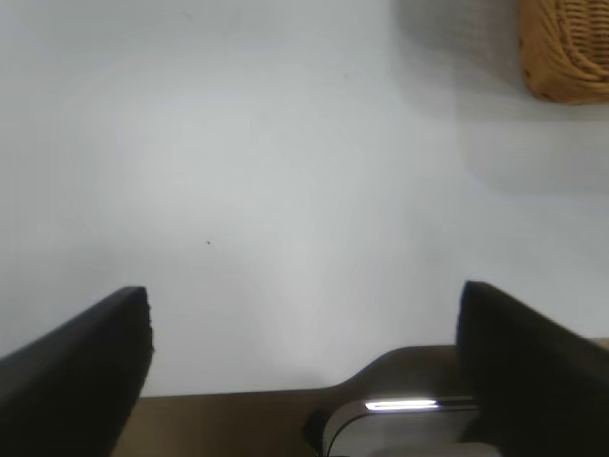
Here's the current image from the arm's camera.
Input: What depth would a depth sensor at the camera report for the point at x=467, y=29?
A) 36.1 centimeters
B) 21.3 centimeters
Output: A
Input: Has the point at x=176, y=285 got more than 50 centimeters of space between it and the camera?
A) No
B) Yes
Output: A
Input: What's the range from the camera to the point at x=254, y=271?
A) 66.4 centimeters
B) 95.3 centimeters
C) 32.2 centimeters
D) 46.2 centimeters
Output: C
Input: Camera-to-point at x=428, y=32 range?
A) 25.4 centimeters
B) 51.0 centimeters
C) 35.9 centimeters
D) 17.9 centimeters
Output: C
